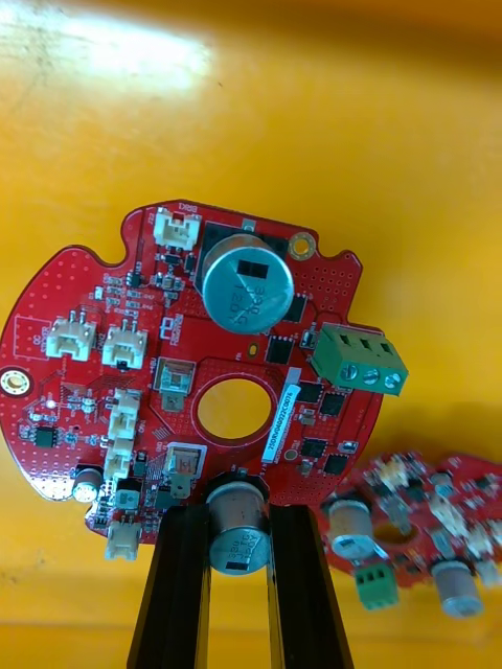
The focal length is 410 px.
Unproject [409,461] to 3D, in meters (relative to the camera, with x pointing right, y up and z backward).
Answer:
(0.060, -0.049, -0.146)

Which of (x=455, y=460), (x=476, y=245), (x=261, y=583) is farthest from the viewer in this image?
(x=261, y=583)

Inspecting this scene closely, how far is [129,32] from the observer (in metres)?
0.098

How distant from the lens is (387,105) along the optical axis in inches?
4.22

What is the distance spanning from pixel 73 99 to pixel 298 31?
5.9 centimetres

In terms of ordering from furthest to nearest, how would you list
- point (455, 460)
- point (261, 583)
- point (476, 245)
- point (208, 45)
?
point (261, 583)
point (455, 460)
point (476, 245)
point (208, 45)

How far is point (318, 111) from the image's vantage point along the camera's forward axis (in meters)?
0.107

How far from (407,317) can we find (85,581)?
185 millimetres

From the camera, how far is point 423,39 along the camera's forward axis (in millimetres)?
101

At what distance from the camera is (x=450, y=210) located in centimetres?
12.0

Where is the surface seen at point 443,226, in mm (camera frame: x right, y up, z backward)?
(61, 29, -122)

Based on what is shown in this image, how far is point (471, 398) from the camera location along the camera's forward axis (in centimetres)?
15.1

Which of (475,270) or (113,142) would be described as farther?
(475,270)

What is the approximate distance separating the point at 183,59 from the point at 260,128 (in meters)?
0.025

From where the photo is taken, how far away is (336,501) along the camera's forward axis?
161 mm

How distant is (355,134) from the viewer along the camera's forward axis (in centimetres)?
11.0

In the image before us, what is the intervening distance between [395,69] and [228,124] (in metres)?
0.045

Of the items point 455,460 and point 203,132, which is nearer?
point 203,132

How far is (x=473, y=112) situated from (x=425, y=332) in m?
0.066

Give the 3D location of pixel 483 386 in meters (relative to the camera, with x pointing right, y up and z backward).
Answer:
(0.089, -0.023, -0.149)

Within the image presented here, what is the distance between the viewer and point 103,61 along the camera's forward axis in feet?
0.330

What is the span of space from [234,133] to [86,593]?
0.210 meters

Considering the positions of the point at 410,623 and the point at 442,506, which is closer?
the point at 442,506
